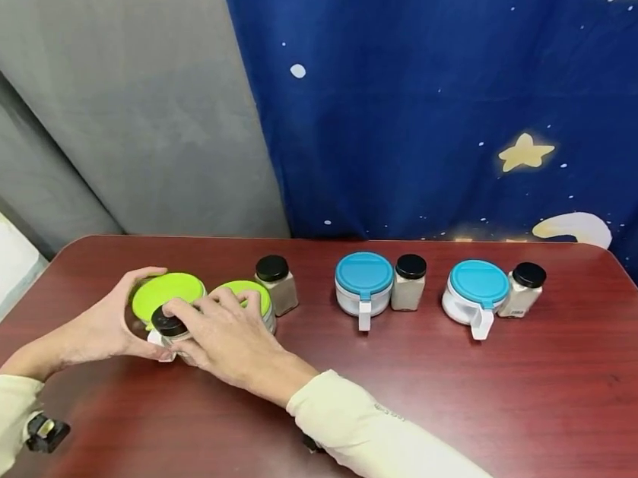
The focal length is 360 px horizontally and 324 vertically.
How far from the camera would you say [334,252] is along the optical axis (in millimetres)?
654

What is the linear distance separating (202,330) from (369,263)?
0.24 meters

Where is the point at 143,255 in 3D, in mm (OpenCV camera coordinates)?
(-301, 33, 678)

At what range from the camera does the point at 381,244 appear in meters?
0.66

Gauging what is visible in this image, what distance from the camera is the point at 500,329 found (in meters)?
0.52

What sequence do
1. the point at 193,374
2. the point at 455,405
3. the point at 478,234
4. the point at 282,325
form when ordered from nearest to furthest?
the point at 455,405
the point at 193,374
the point at 282,325
the point at 478,234

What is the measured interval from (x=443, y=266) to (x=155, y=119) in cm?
49.2

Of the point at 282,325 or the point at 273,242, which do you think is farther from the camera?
the point at 273,242

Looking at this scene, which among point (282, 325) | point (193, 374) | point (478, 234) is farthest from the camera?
point (478, 234)

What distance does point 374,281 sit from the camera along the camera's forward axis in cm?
49.8

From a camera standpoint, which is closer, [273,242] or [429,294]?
[429,294]

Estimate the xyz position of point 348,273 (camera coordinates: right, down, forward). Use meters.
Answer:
(0.043, 0.054, 0.508)

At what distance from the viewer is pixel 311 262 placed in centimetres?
63.7

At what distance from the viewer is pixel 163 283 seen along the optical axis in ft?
1.66

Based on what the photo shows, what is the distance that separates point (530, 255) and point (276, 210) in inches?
18.45

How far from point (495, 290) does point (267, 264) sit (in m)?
0.32

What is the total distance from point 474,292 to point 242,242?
424mm

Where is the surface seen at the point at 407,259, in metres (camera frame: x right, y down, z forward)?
(0.123, 0.032, 0.488)

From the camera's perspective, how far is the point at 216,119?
511mm

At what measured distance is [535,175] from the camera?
52.8 cm

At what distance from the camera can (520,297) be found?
48.0 cm

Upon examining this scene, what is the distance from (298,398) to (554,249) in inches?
21.88

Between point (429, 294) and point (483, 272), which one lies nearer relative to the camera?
point (483, 272)
